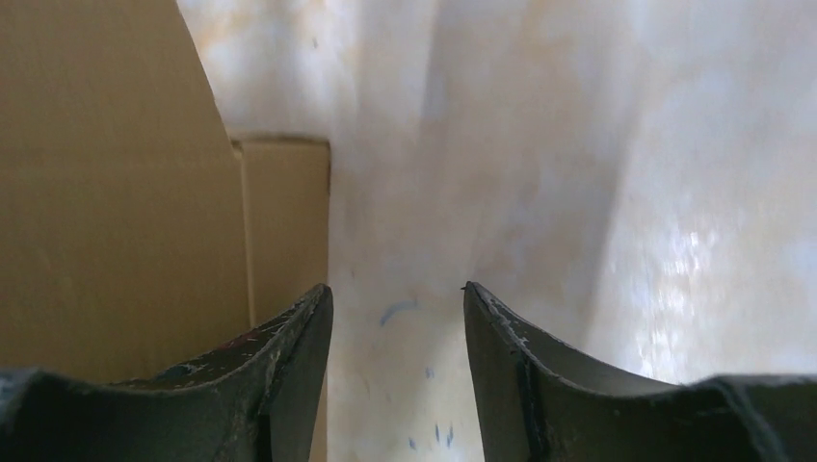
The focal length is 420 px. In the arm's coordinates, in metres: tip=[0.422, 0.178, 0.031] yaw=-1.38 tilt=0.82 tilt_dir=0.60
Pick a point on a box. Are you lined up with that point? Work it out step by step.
Box: at (163, 218)
Spot straight below the gripper: (411, 283)
Error right in the image ≈ -0.025 m
Error up in the image ≈ 0.031 m
Image right, in the arm's axes = (cos(yaw), sin(yaw)) = (cos(-1.38), sin(-1.38)) = (0.190, -0.982)
Image up, in the arm's axes = (-sin(yaw), cos(yaw)) = (0.982, 0.190)
Move = error right * image right + error up * image up = -0.025 * (0.190, -0.982) + 0.031 * (0.982, 0.190) = (0.026, 0.030) m
Goal = tip + move = (0.422, 0.178) + (0.026, 0.030) = (0.448, 0.208) m
Length of the move = sqrt(0.026^2 + 0.030^2) = 0.040 m
Lined up (within 0.02 m)? 0.040 >= 0.02, so no
